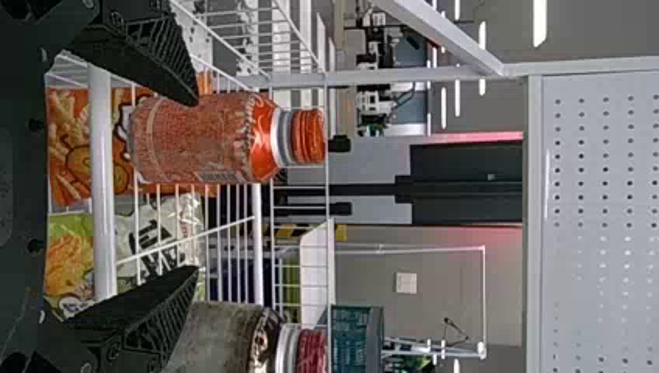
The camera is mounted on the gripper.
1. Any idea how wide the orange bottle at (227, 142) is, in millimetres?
60 millimetres
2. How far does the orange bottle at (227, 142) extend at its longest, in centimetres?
13.1 centimetres
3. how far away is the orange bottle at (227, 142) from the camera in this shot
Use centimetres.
21.5 centimetres
